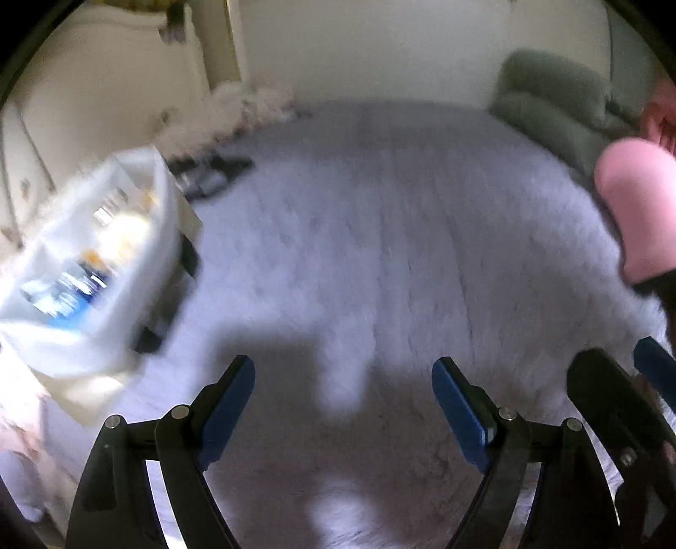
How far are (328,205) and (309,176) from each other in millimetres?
104

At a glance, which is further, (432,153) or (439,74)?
(439,74)

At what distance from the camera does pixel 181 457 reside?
0.046m

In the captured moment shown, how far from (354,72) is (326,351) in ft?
3.859

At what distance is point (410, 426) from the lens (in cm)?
16.3

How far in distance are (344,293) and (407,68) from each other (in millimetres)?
1130

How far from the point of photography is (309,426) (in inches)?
6.62

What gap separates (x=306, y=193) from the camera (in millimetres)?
367

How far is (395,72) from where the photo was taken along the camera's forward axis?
0.820 meters

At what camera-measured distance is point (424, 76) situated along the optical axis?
0.812m

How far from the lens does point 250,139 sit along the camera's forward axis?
615mm

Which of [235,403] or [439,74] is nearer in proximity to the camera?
[235,403]

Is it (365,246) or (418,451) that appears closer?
(418,451)

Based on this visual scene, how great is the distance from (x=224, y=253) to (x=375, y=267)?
0.184 m

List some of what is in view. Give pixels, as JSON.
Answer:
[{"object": "white translucent plastic storage bin", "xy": [123, 236]}]

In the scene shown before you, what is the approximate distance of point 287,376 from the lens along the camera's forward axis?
19.4 centimetres

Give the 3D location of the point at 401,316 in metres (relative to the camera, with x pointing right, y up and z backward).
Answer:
(0.050, -0.024, -0.223)

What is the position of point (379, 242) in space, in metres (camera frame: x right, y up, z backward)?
(0.039, 0.052, -0.286)
